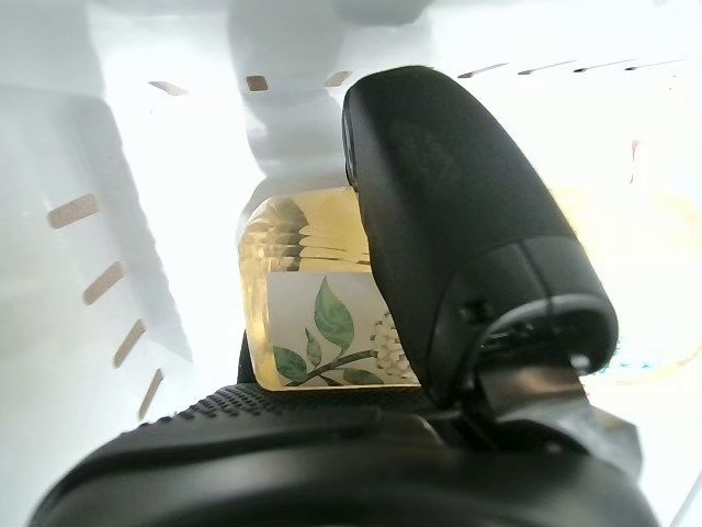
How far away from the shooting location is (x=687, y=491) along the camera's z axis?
226 millimetres

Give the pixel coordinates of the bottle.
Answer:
(308, 320)
